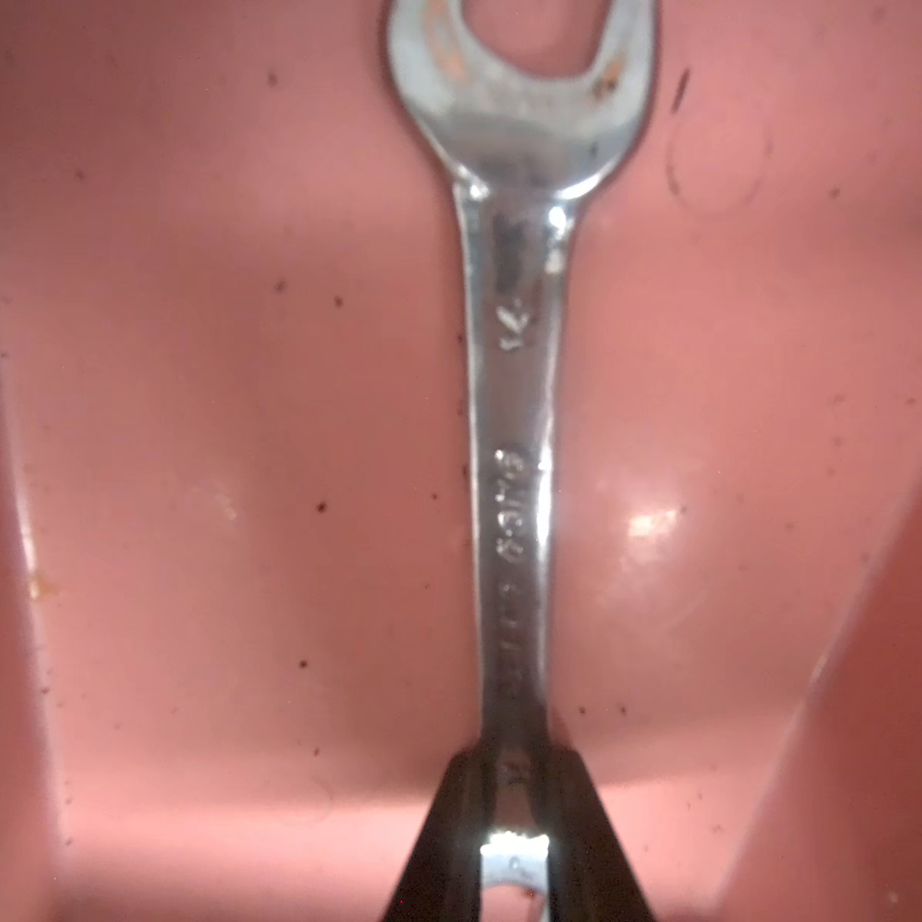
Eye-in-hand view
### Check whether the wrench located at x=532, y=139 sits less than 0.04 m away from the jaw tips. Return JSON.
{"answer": false}

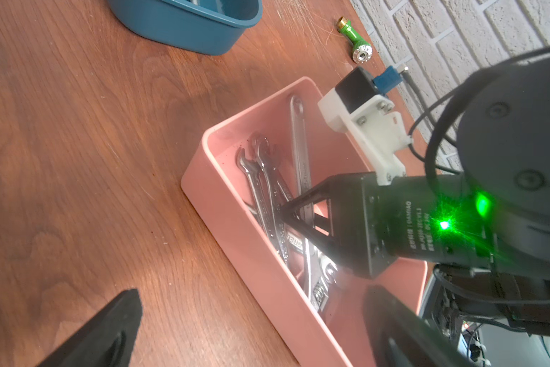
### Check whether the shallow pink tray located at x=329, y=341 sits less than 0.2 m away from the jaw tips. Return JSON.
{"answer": true}

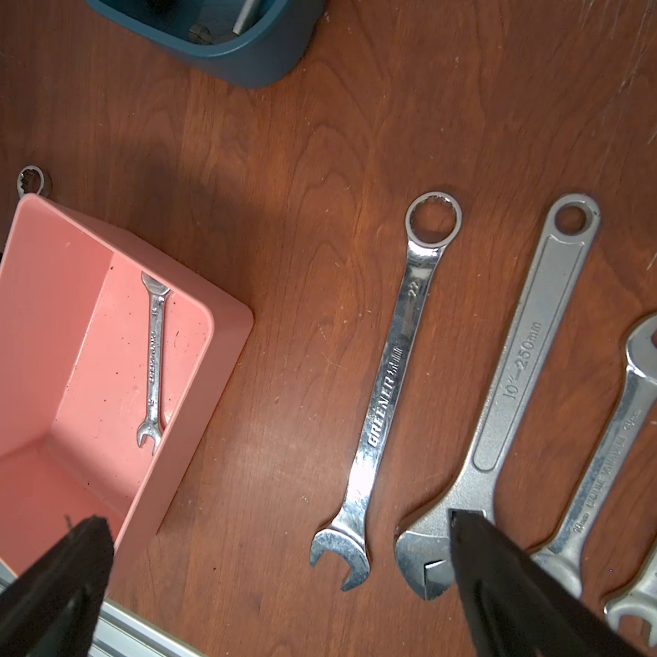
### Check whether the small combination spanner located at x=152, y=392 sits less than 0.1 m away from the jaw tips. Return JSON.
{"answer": false}

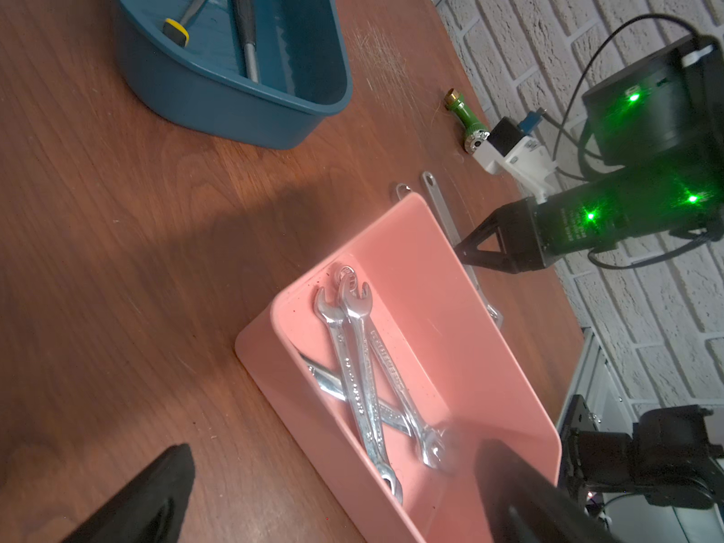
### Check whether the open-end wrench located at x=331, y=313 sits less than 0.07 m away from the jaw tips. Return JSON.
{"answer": false}

